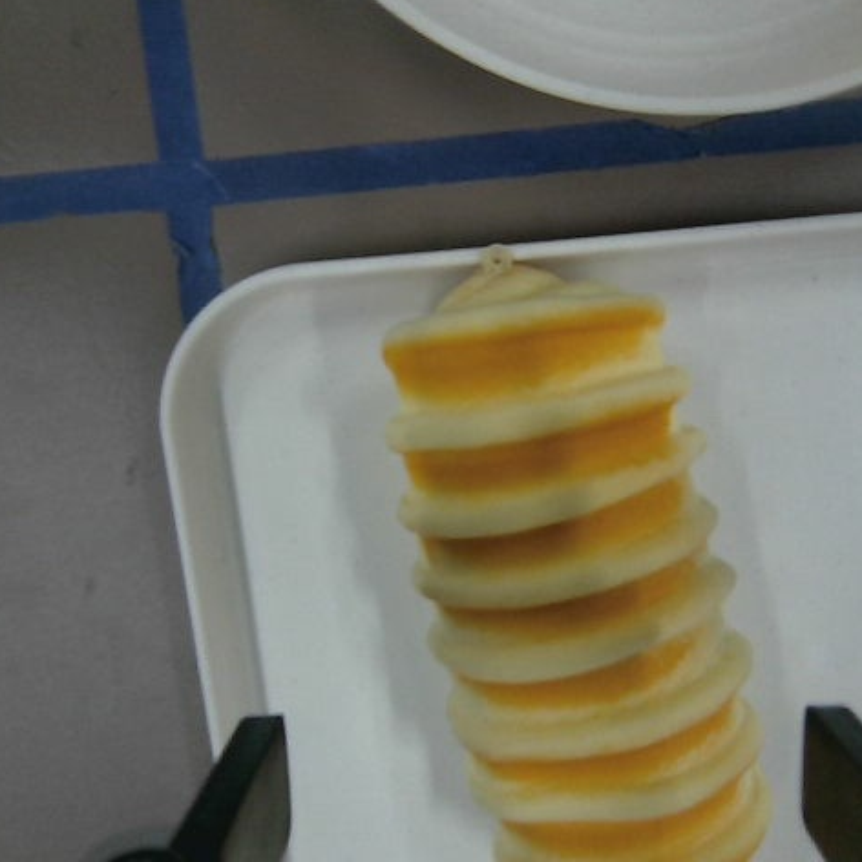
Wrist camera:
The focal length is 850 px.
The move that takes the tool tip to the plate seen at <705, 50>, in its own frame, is three centimetres to the right, thirteen centimetres up and three centimetres forward.
